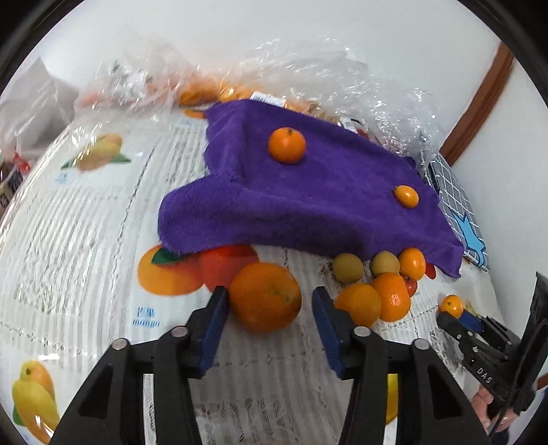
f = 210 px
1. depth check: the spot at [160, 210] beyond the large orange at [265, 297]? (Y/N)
Y
